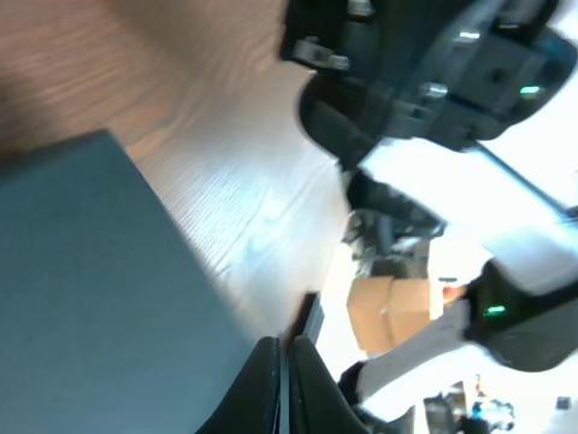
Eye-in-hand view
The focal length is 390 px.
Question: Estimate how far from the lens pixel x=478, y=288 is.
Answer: about 36.2 cm

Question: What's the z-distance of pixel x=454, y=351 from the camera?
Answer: about 36.8 cm

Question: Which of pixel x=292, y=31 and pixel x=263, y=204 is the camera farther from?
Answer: pixel x=263, y=204

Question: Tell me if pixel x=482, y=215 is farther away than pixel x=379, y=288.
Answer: nope

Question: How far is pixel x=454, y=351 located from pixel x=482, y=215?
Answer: about 15.4 cm

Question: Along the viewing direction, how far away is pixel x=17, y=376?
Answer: about 18.1 cm

